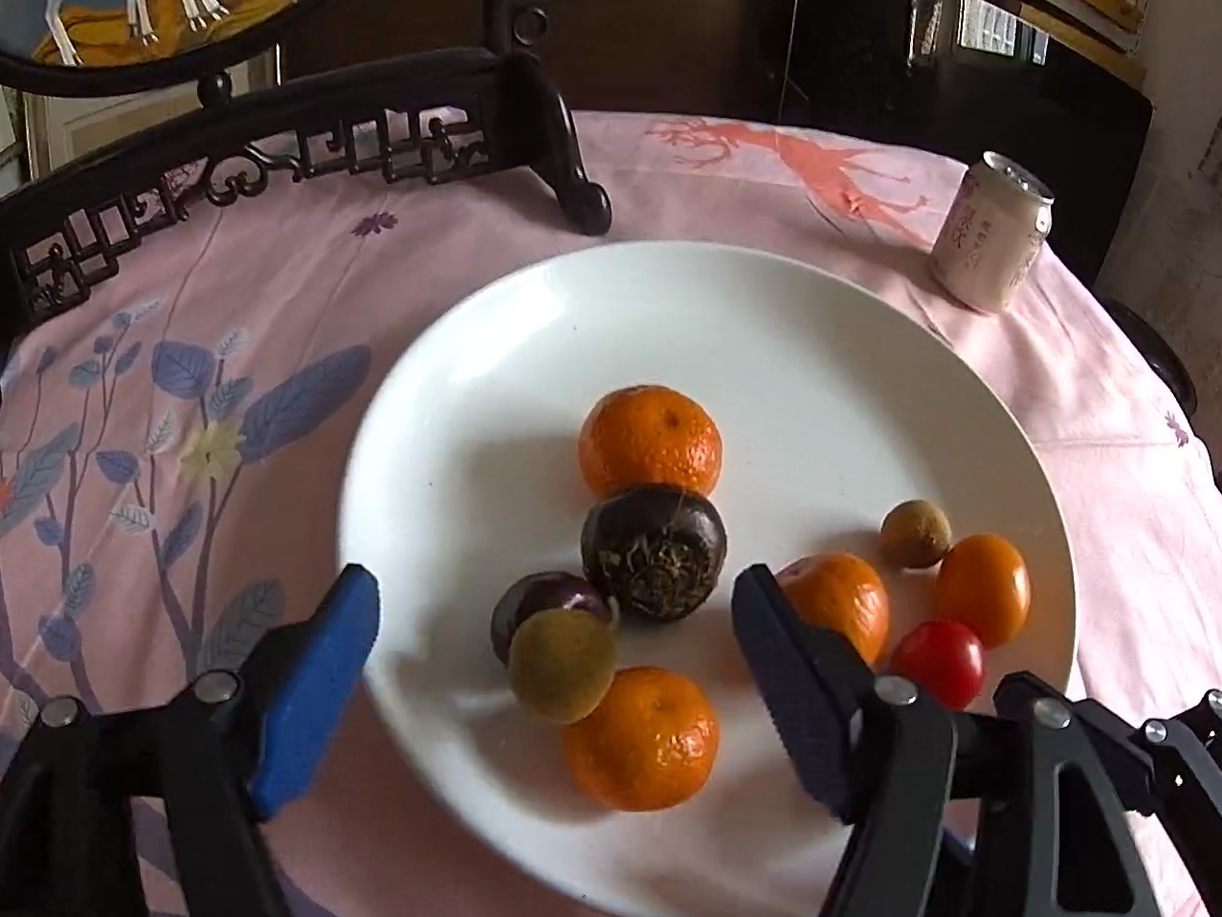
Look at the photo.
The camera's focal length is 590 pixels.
- Is the left half of the image free of the part of the white plate at pixel x=842, y=411?
- yes
- If the image were cropped to keep only x < width / 2, would the part of the white plate at pixel x=842, y=411 be cut out?
- yes
